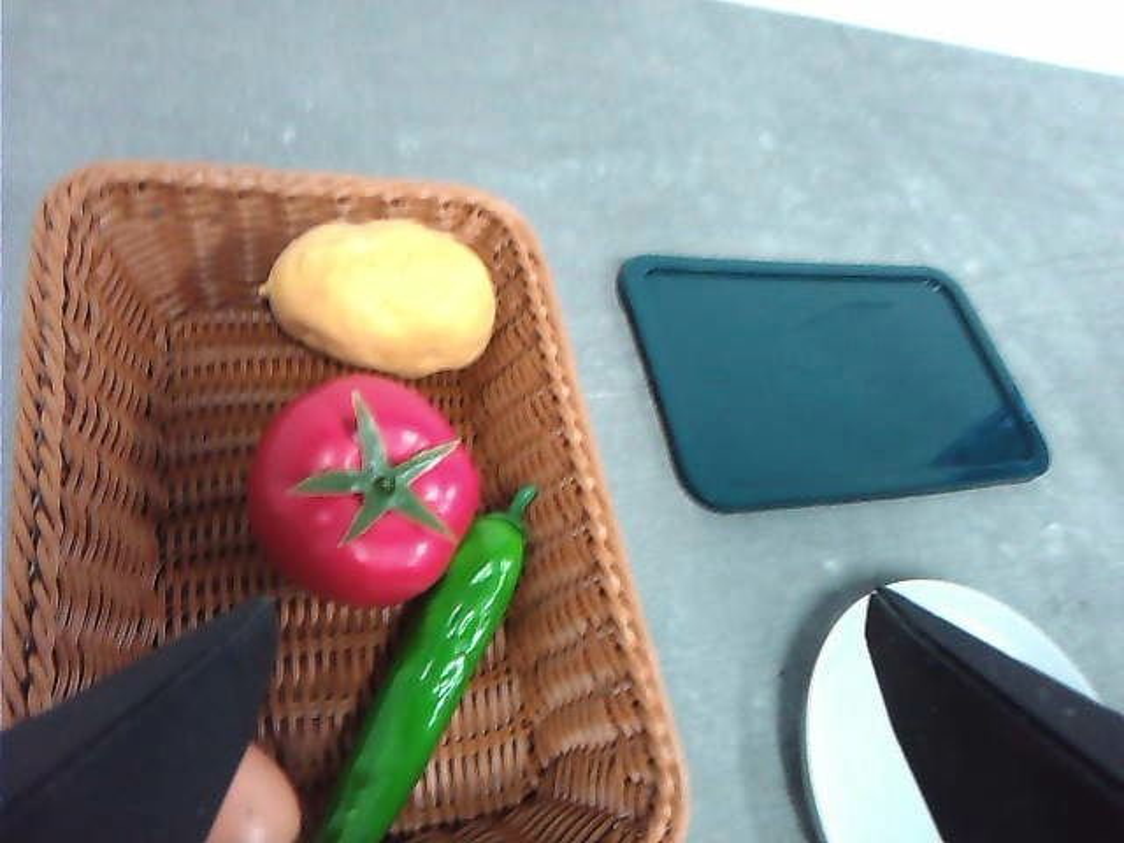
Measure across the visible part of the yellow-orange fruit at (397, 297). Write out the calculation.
True size ≈ 9.1 cm
Opposite edges: (279, 258), (492, 329)
Size in pixels = √((492 - 279)² + (329 - 258)²) = 225 px
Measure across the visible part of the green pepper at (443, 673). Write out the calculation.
True size ≈ 2.7 cm
Opposite edges: (401, 651), (467, 686)
Size in pixels = √((467 - 401)² + (686 - 651)²) = 75 px
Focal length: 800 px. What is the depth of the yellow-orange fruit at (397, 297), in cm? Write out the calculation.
Depth = focal length · true size / size in pixels = 800 · 9.1 / 225 = 32.4 cm
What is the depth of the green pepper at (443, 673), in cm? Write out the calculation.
Depth = focal length · true size / size in pixels = 800 · 2.7 / 75 = 28.8 cm
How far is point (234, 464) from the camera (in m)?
0.326
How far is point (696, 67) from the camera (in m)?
0.606
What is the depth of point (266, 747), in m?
0.283
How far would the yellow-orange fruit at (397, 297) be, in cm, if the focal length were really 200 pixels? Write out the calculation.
Depth = focal length · true size / size in pixels = 200 · 9.1 / 225 = 8.1 cm
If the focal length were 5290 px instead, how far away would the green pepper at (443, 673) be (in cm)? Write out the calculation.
Depth = focal length · true size / size in pixels = 5290 · 2.7 / 75 = 190.4 cm
